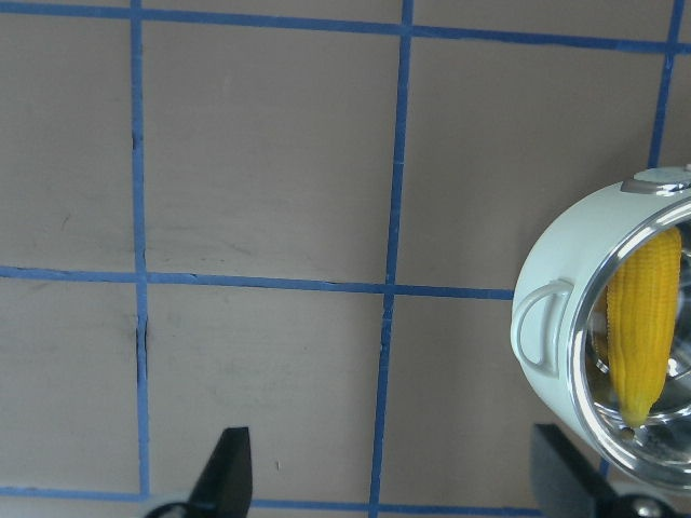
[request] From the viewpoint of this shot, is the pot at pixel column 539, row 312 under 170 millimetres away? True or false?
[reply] False.
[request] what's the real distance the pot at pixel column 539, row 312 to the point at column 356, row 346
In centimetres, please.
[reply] 18.1
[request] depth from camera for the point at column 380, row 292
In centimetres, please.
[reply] 48.7
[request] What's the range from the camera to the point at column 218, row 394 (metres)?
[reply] 0.501
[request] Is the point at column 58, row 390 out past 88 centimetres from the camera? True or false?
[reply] False.
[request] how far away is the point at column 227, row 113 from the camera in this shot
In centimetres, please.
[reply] 45.7
